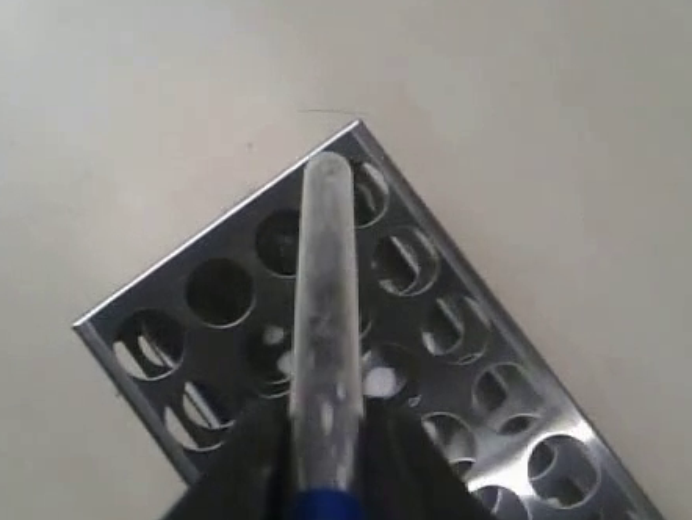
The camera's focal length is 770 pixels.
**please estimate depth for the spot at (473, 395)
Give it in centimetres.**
24

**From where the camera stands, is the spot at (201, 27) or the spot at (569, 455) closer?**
spot at (569, 455)

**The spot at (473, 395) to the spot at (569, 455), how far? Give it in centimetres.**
3

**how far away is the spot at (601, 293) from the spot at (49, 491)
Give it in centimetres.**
24

